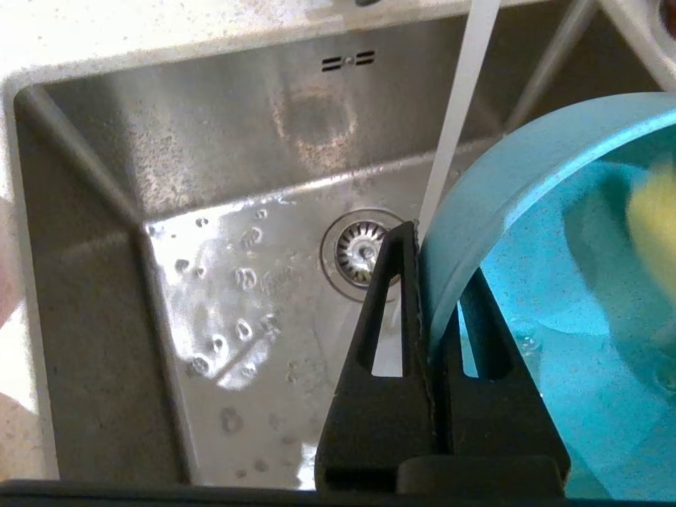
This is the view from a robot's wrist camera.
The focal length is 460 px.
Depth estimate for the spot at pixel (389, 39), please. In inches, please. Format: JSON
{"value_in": 15.6}
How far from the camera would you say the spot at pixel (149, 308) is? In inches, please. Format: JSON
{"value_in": 18.9}
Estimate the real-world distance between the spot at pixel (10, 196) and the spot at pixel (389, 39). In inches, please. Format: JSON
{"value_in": 12.0}
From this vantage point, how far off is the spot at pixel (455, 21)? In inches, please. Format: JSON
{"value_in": 15.8}
